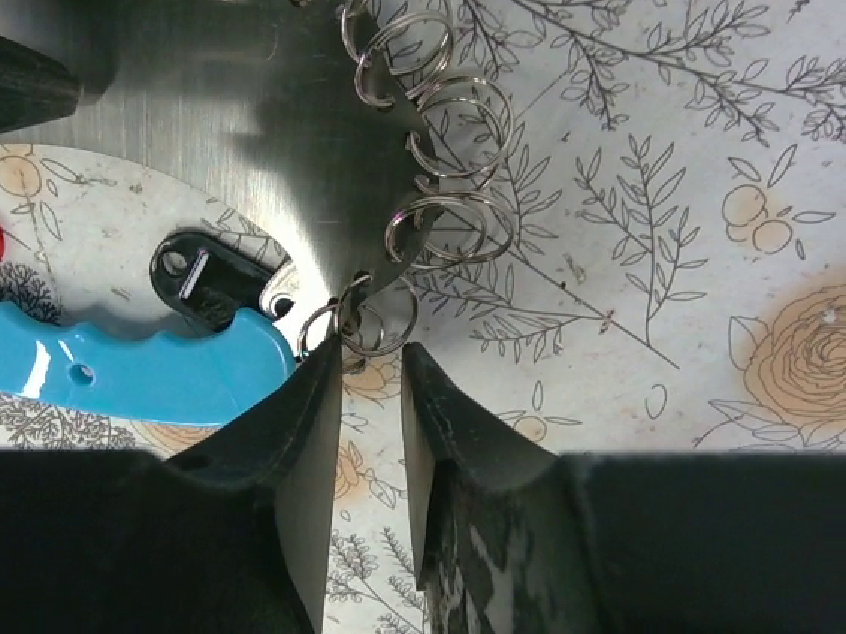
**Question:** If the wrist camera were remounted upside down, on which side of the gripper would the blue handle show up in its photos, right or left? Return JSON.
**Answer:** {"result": "right"}

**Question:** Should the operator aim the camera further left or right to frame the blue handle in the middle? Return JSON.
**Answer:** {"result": "left"}

